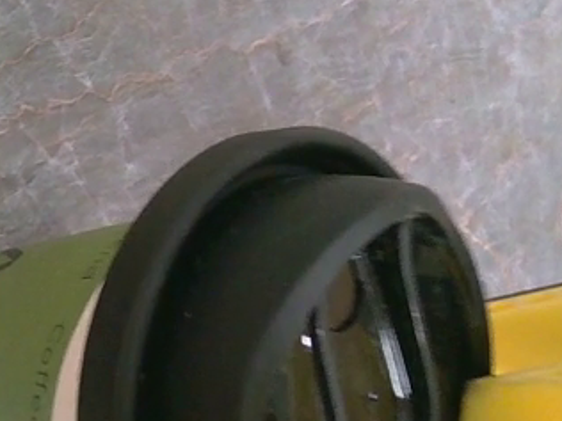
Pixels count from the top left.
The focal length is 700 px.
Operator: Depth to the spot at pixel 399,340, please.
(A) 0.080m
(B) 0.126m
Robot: B
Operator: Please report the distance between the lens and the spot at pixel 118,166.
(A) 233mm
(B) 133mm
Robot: A
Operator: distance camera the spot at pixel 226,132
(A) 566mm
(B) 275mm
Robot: B
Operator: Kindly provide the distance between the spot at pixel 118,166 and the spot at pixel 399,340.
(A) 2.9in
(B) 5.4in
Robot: B
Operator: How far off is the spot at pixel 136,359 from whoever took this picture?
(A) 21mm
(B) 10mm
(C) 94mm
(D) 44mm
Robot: C
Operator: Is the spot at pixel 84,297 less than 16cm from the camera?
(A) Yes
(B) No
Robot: A
